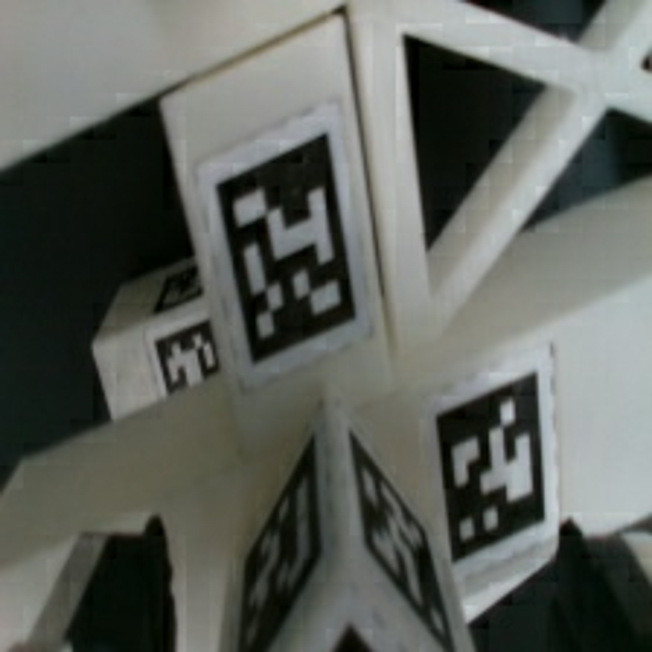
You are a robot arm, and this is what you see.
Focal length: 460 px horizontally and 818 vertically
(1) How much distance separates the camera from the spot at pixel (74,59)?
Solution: 7.4cm
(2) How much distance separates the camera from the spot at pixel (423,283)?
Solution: 9.2cm
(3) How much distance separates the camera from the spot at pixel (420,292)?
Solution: 9.2cm
